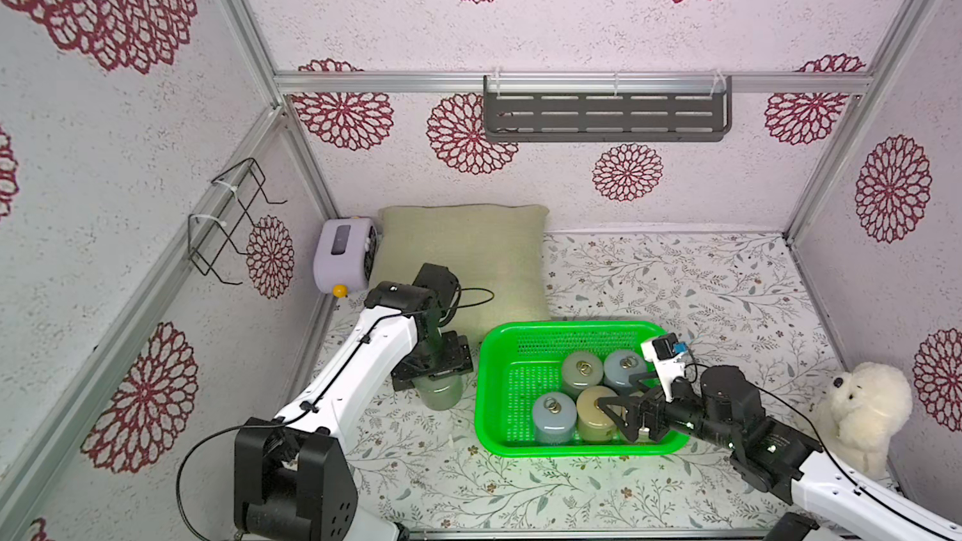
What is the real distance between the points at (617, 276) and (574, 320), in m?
0.170
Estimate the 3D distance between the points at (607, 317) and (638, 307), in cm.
8.0
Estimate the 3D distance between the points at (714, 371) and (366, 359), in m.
0.429
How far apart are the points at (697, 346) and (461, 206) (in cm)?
66.0
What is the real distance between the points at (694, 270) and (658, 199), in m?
0.203
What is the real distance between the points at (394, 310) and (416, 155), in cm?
62.9
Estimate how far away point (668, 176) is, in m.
1.164
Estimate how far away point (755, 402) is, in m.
0.591
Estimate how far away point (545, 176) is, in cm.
115.3
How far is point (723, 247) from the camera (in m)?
1.224
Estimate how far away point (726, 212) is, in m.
1.249
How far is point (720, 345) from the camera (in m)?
1.031
